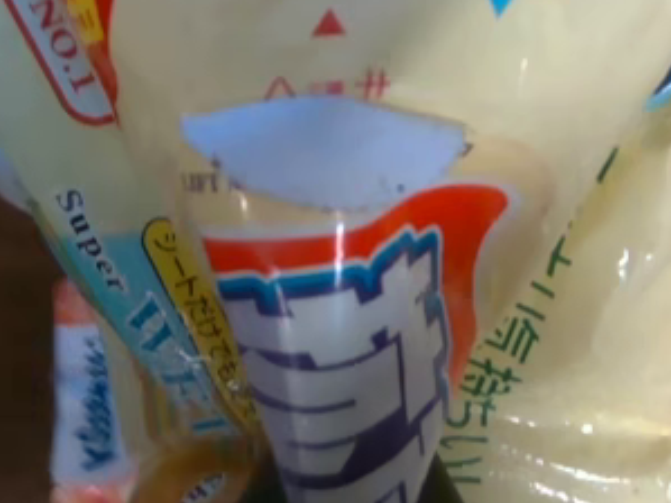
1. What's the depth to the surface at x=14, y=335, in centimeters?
approximately 19.6 centimeters
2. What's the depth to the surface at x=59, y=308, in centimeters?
approximately 19.1 centimeters
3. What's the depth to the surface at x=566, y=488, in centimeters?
approximately 11.5 centimeters
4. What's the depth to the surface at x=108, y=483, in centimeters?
approximately 18.5 centimeters
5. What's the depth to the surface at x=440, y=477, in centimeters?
approximately 7.8 centimeters
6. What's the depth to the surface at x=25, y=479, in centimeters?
approximately 19.3 centimeters
